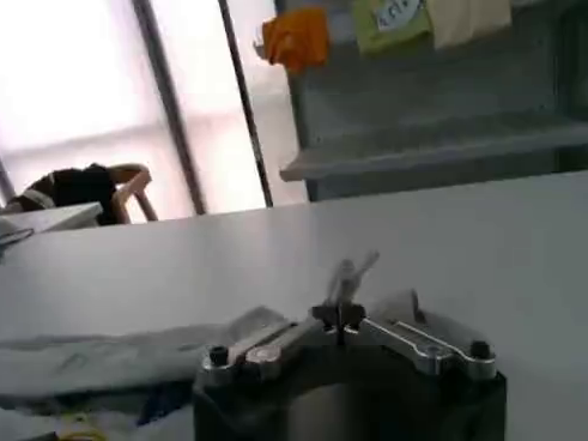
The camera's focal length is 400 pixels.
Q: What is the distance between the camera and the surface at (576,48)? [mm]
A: 1167 mm
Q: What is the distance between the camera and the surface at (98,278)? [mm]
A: 545 mm
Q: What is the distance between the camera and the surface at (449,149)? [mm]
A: 1066 mm
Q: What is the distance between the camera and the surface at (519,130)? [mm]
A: 1088 mm
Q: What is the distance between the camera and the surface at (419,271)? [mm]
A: 377 mm
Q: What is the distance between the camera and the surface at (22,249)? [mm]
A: 776 mm
